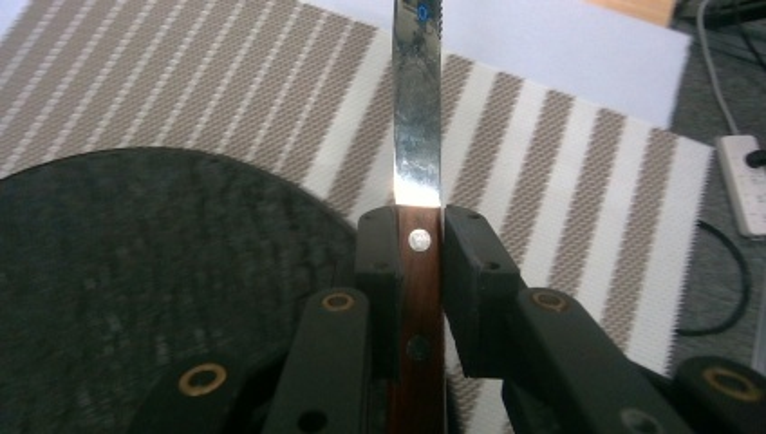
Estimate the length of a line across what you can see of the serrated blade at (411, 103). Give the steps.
Actual span ~ 1.1 cm
Edge pixels: (394, 103), (439, 103)
Apparent span = 439 - 394 = 45 px
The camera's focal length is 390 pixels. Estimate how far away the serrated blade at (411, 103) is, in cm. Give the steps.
Depth = focal length * actual span / apparent span = 390 * 1.1 / 45 = 9.5 cm
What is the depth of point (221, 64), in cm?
17.0
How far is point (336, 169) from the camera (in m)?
0.158
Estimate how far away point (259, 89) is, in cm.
16.7
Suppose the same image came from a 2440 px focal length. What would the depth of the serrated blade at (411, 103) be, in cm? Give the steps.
Depth = focal length * actual span / apparent span = 2440 * 1.1 / 45 = 59.6 cm
